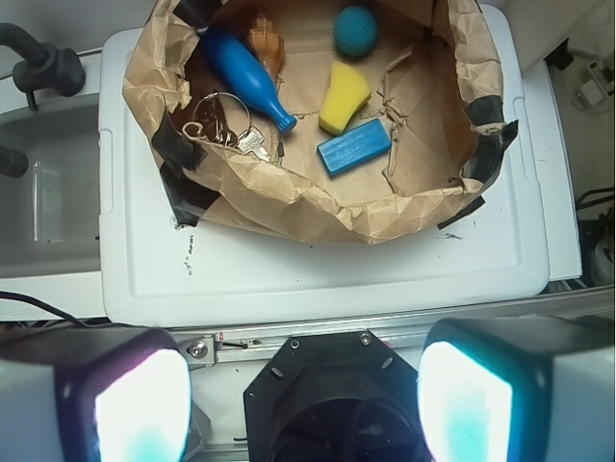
> How far would I have to move to get from the spot at (382, 36) to the blue ball at (356, 31) in a straight line? Report lengths in inches.
1.4 inches.
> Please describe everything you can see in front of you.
I see an open brown paper container, patched with black tape, resting on a white plastic lid or tray. It holds several small items, including a blue bottle-shaped object, a ball, a yellow piece, a blue block and a ring of keys. A grey sink with a dark faucet is on the left, and my gripper with its two glowing fingertips is at the bottom.
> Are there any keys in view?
Yes, there are keys on a metal ring.
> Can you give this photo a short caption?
A crumpled brown paper container of small colorful objects sits on a white plastic surface beneath a robot gripper.
